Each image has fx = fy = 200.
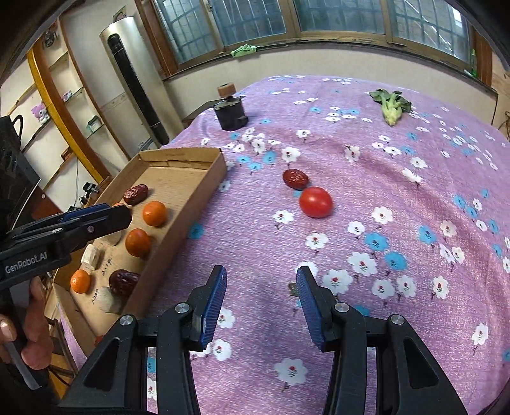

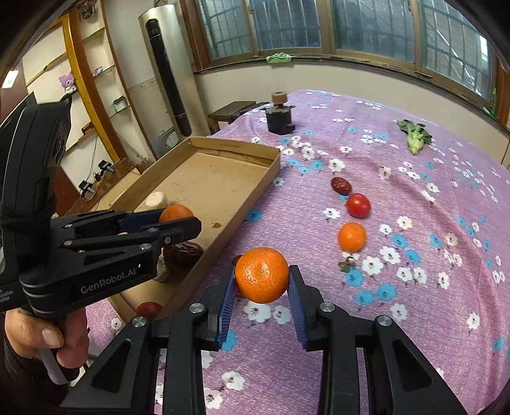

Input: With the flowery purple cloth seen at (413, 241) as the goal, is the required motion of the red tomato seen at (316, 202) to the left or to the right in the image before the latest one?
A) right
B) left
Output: A)
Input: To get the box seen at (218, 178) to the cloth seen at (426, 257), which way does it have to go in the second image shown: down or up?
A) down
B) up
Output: A)
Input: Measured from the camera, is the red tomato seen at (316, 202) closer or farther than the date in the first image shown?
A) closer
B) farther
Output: A)
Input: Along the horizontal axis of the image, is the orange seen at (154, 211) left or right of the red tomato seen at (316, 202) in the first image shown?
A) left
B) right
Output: A)
